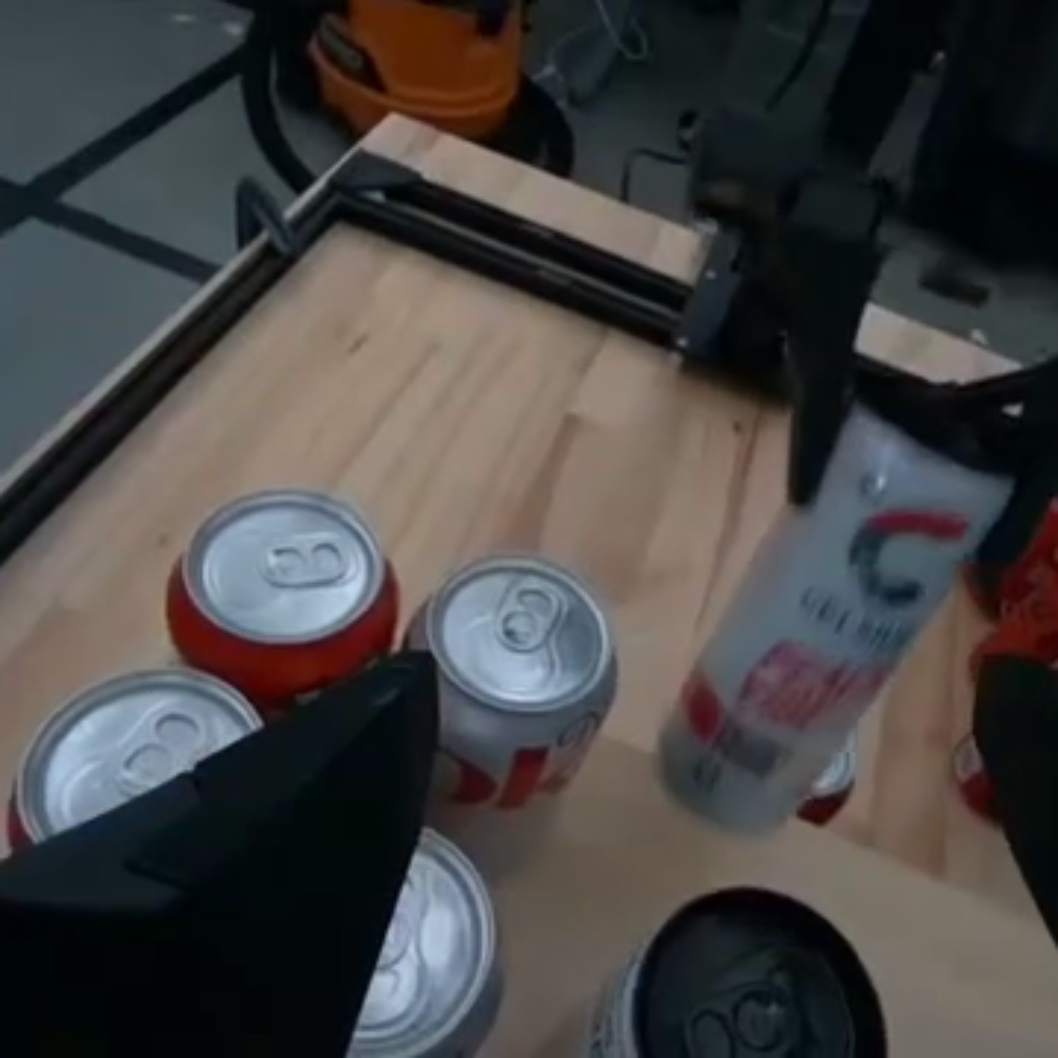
> Tell me the width of the silver can in the real world. (in cm)
5.4 cm
